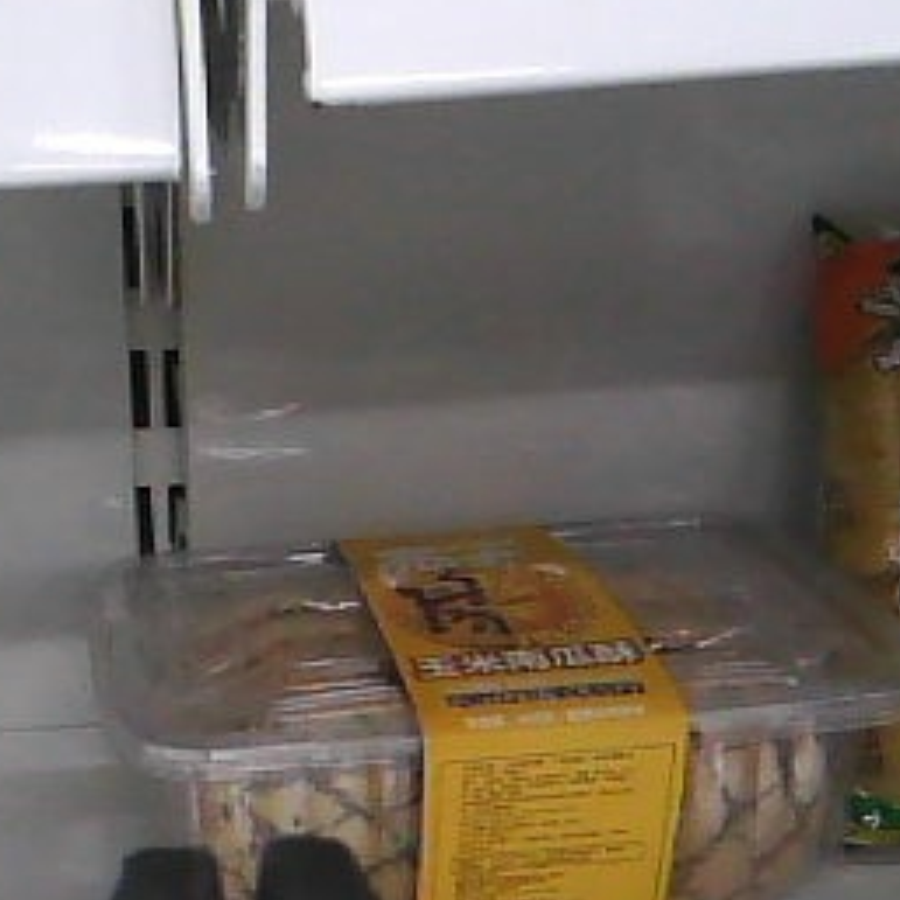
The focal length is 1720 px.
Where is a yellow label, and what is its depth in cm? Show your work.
Pixel: (551, 716)
Opposite edges: (424, 757), (685, 707)
Apparent span = sqrt((685 - 424)^2 + (757 - 707)^2) = 266 px
Actual span ≈ 7.3 cm
Distance from the camera = focal length * actual span / apparent span = 1720 * 7.3 / 266 = 47.2 cm
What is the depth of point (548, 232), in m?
0.59
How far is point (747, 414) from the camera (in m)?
0.61
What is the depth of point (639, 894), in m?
0.50
